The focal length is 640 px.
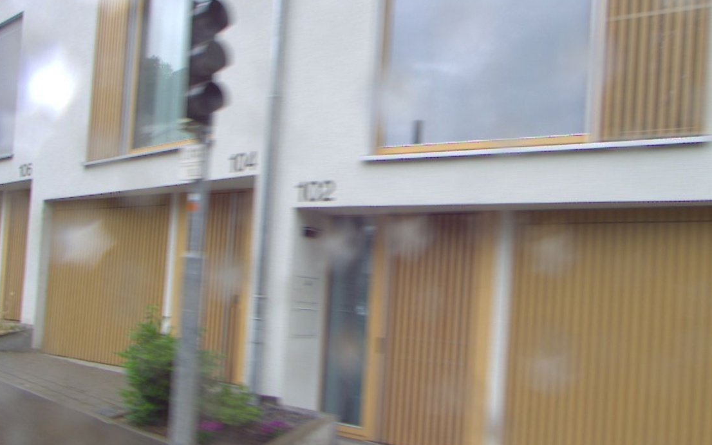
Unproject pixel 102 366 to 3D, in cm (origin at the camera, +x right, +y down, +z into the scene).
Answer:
(-357, 195, 890)

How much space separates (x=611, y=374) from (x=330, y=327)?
2.72 metres

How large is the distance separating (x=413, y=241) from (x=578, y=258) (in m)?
1.64

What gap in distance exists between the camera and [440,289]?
607cm

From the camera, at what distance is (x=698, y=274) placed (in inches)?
192

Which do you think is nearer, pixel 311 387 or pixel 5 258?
pixel 311 387

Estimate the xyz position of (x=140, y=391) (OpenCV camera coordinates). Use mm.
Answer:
(-2493, 1880, 7276)

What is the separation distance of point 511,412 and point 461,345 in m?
0.75

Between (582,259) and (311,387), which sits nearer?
(582,259)

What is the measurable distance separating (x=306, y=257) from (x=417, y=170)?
54.4 inches

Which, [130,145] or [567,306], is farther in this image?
[130,145]

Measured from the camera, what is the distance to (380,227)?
711cm

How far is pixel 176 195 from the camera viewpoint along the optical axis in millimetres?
8231

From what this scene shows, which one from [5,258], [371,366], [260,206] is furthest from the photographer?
[5,258]

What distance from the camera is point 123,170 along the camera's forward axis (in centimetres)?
867

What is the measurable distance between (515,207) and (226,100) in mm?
2500

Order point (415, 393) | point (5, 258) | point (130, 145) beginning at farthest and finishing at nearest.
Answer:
point (5, 258) → point (130, 145) → point (415, 393)

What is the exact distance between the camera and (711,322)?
4.75 m

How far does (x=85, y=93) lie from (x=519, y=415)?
752cm

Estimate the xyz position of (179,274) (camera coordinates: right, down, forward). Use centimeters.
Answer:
(-226, 66, 823)

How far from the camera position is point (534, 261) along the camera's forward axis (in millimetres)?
5618

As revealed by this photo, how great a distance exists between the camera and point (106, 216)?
9.29m

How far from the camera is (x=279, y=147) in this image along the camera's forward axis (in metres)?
6.74
